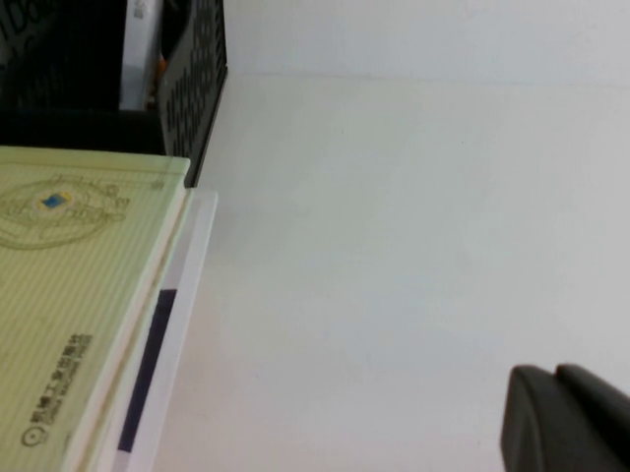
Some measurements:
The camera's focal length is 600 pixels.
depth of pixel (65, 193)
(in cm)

27.3

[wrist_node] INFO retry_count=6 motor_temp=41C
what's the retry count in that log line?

6 retries

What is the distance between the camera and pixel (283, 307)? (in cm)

33.8

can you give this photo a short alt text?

books and a dark open container sit at the left of a mostly bare white surface.

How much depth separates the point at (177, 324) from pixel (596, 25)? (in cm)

25.6

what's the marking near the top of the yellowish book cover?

it's an oval line design with a small blue and yellow spot in it.

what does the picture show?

it shows a white tabletop with a pale yellow-green book lying on something white at the left, a black container behind it, and a dark gripper tip poking in at the lower right.

